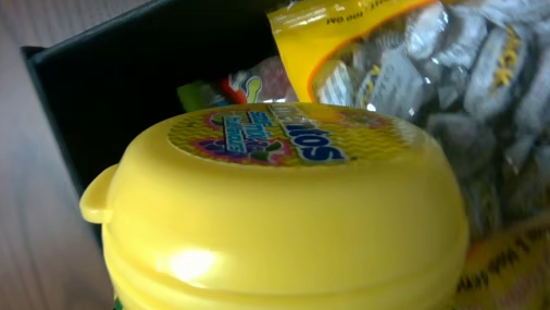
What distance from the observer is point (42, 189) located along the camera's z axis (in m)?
0.231

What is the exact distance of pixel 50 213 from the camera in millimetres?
233

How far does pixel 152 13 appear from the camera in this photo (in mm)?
101

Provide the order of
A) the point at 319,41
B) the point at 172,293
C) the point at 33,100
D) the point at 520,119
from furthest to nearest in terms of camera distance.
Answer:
the point at 33,100
the point at 319,41
the point at 520,119
the point at 172,293

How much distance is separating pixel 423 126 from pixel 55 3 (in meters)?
0.208

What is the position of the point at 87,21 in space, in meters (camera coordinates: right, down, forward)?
(-0.104, -0.074, 0.197)

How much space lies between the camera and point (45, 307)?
25.2 centimetres

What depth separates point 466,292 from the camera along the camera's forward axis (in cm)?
10.4

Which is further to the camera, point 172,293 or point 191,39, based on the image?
point 191,39

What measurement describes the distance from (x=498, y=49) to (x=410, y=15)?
0.026 meters

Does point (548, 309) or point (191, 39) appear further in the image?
point (191, 39)

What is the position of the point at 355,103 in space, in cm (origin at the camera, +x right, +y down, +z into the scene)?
(2.6, -1.6, 11.4)

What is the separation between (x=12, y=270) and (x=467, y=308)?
0.967 feet

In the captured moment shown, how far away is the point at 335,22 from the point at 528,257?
0.305 ft

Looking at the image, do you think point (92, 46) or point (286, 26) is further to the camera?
point (286, 26)

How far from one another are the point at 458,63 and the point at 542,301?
72mm

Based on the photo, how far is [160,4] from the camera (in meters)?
0.099

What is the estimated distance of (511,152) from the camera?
98 mm

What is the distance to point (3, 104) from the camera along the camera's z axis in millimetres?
225

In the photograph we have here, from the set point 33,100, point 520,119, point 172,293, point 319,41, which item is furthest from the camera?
point 33,100

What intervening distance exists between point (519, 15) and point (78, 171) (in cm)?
13.9

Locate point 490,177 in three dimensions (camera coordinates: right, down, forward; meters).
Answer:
(0.063, 0.007, 0.102)

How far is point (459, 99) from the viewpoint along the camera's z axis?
10.1 centimetres
